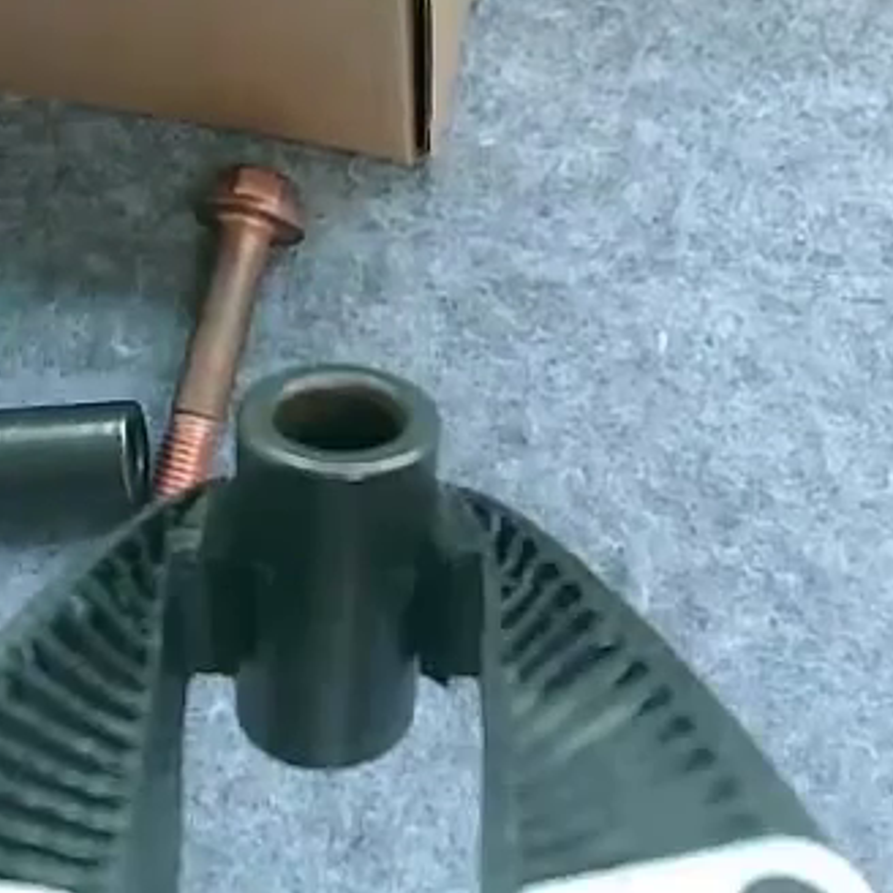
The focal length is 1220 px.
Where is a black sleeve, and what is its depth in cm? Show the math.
Position in the image: (328, 660)
Edges: (336, 366), (336, 769)
Size in pixels = 769 - 366 = 403 px
Actual size ≈ 3.9 cm
Depth = focal length · actual size / size in pixels = 1220 · 3.9 / 403 = 11.8 cm
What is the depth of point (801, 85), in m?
0.241
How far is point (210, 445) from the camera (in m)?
0.211
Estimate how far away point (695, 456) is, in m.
0.218
